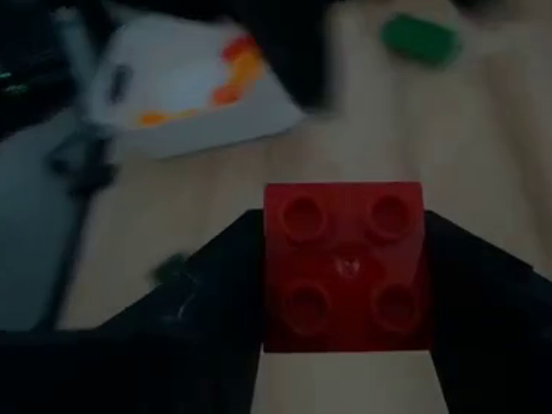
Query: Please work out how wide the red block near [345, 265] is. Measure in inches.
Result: 1.2 in
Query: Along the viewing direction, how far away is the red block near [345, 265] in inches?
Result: 3.5 in
